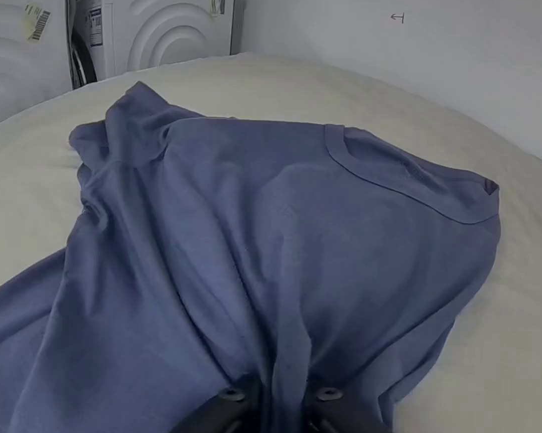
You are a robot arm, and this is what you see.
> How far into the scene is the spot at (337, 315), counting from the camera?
12.5 cm, roughly.
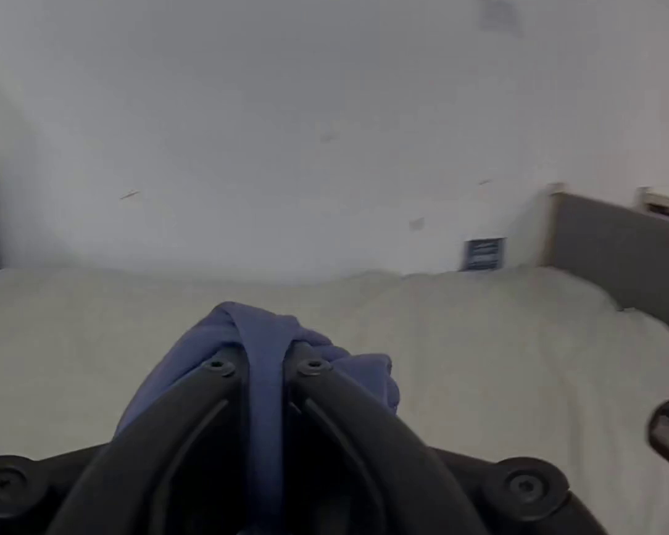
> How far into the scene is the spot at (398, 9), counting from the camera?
95.5 cm, roughly.
